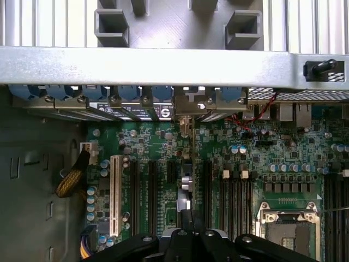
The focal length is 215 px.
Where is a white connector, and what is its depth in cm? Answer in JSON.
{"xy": [115, 193], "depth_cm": 23.3}
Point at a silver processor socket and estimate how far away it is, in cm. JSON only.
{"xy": [286, 226], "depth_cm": 24.6}
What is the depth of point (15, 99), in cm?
13.2
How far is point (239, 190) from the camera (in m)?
0.245
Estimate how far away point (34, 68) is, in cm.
9.2
